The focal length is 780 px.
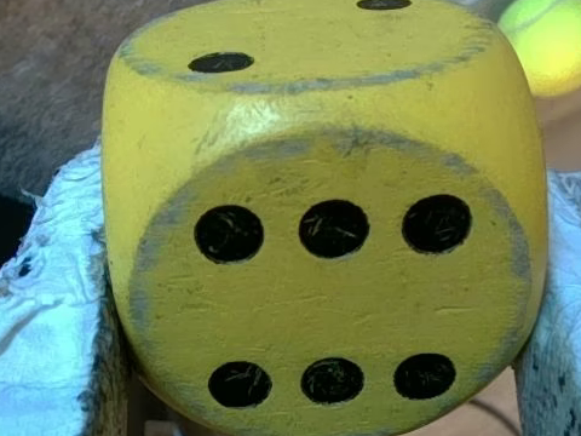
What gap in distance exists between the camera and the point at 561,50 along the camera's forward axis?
489 mm

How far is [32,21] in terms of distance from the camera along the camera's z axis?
1.534 ft

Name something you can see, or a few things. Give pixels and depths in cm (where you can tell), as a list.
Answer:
- tennis ball (552,40): 48.8 cm
- yellow die (324,264)

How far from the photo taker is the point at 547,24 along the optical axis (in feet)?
1.600

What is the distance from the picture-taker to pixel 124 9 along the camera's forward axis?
1.549 ft

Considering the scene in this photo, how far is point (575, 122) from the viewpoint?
0.572 metres

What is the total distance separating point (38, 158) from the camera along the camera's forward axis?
0.527 metres
